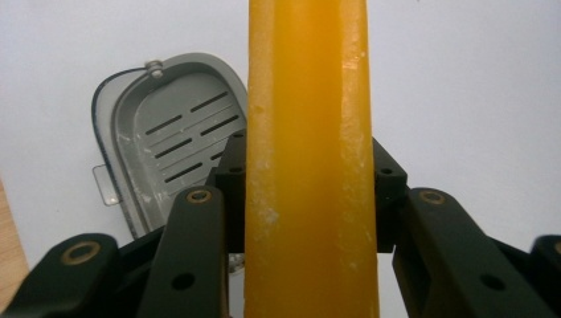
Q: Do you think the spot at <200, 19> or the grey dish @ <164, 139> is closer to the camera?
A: The grey dish @ <164, 139> is closer to the camera.
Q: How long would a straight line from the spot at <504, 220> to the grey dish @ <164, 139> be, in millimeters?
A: Around 264 mm, point to point.
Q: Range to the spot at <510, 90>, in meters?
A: It's about 0.251 m away.
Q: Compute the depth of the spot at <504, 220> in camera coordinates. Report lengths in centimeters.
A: Around 22.9 cm.
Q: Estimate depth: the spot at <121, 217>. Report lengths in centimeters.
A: 18.4 cm from the camera.
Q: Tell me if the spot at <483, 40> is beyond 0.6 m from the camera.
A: no
